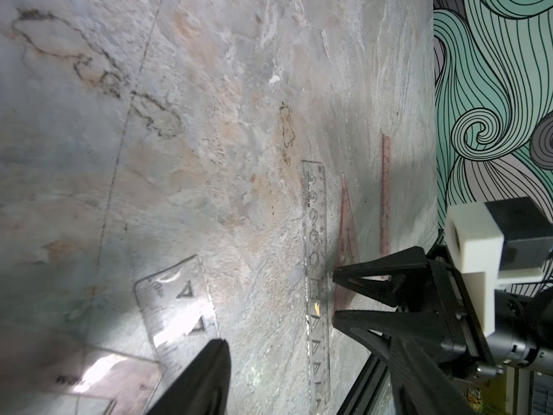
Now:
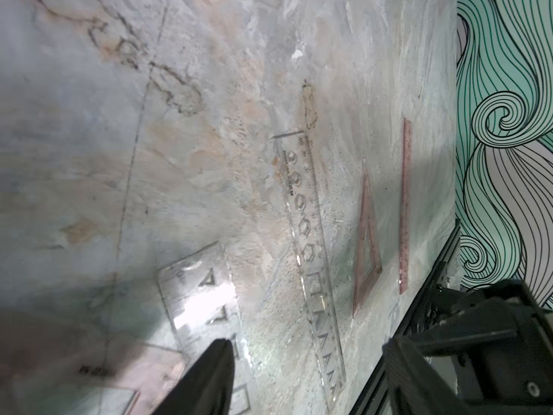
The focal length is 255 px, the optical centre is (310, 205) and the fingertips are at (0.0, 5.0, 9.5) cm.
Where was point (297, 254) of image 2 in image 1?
[275, 266]
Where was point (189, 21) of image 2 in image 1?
[169, 53]
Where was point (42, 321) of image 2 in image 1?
[21, 333]
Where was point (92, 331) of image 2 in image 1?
[70, 342]
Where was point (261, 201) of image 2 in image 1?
[239, 216]
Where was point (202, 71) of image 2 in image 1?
[182, 97]
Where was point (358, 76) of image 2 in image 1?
[335, 96]
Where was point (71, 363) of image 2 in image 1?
[49, 373]
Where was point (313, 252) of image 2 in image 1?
[291, 263]
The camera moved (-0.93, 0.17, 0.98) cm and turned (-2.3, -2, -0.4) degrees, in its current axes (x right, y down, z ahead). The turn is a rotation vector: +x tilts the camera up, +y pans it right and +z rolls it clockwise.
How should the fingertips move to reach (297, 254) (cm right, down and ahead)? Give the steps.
Same point in image 1: (275, 266)
Lens distortion: small
With the camera's turn undone = (275, 266) rotated by (2.3, 2, 0.4) degrees = (284, 255)
Shift in x = 284 − 297 = -13 px
Pixels from centre = 284 − 310 = -26 px
Depth = (focal length × move right − pixels from centre × move ahead) / shift = (255 × (-0.93) − (-26) × 0.98) / (-13) = (-237.15 − (-25.48)) / (-13) = -211.67 / (-13) = 16.3 cm
Right of the camera ≈ -0.8 cm
Down from the camera ≈ 2.9 cm
Offset = (right, down, depth) − fingertips = (-0.8, 2.9, 16.3) − (0.0, 5.0, 9.5) = (-0.8, -2.1, 6.8) cm
Is that point where the fingertips would close? no
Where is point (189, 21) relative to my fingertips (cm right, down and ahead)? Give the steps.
Same point in image 1: (169, 53)
Lens distortion: small
With the camera's turn undone = (169, 53) rotated by (2.3, 2, 0.4) degrees = (178, 41)
Shift in y = 41 − 21 = 20 px
Pixels from centre = 41 − 205 = -164 px
Depth = (focal length × move down − pixels from centre × move ahead) / shift = (255 × 0.17 − (-164) × 0.98) / 20 = (43.35 − (-160.72)) / 20 = 204.07 / 20 = 10.2 cm
Right of the camera ≈ -4.8 cm
Down from the camera ≈ -6.9 cm
Offset = (right, down, depth) − fingertips = (-4.8, -6.9, 10.2) − (0.0, 5.0, 9.5) = (-4.8, -11.9, 0.7) cm
Is that point where the fingertips would close? no
